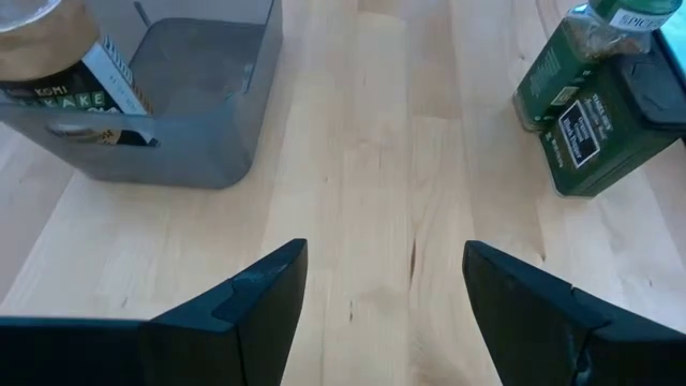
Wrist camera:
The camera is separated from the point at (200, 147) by 0.19 m.
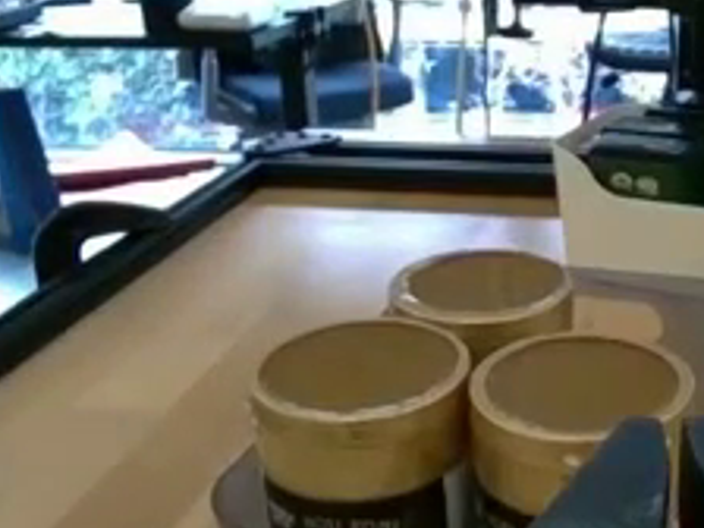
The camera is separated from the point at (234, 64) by 2.48 m.
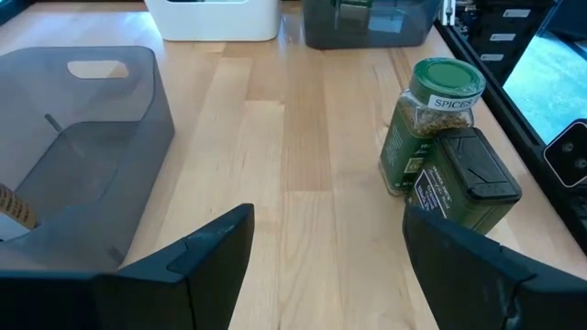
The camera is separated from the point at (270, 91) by 0.37 m.
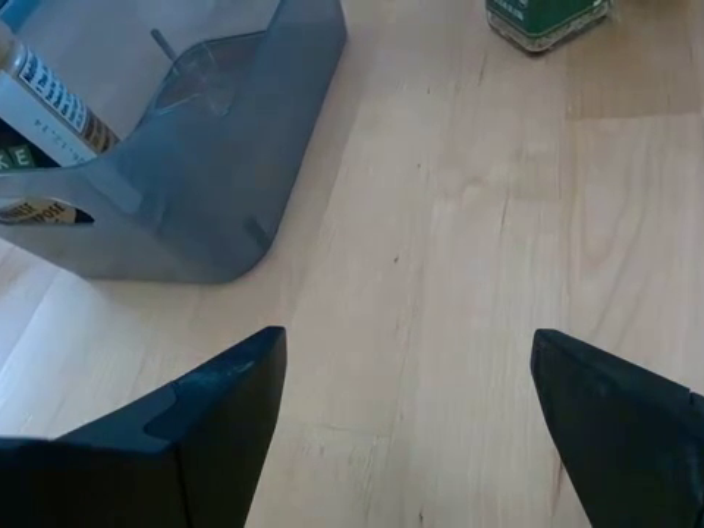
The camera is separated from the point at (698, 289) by 0.15 m.
